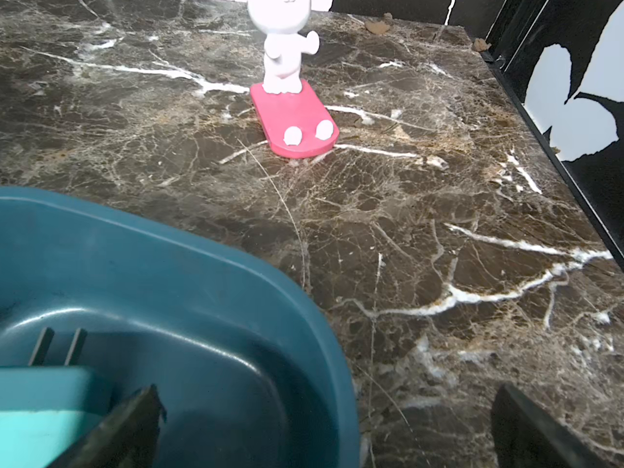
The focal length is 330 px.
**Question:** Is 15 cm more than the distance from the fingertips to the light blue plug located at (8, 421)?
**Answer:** yes

